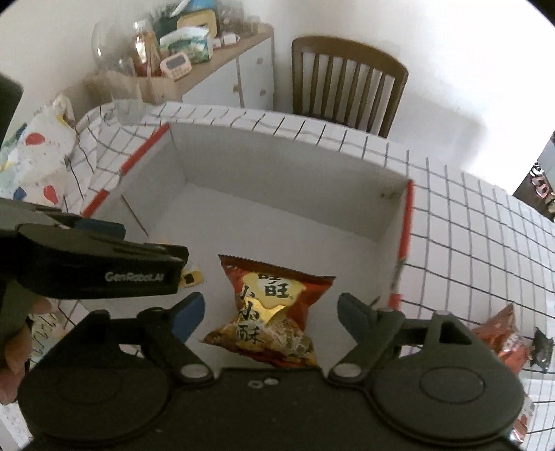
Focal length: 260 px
Find the distance between the surface at x=475, y=321 and the surface at x=346, y=84.
[1] 43.1 cm
[2] 90.6 cm
=> [2] 90.6 cm
Find the distance between the surface at x=293, y=238 and the surface at x=380, y=37.
[1] 184.0 cm
[2] 392.0 cm
[3] 86.3 cm
=> [3] 86.3 cm
Find the distance between the surface at x=329, y=116 and the surface at x=75, y=92.
[1] 186.1 cm
[2] 750.4 cm
[3] 92.7 cm
[4] 373.7 cm
=> [3] 92.7 cm
Estimate the distance between the camera and the surface at x=85, y=188.
[1] 35.4 cm
[2] 17.3 cm
=> [1] 35.4 cm
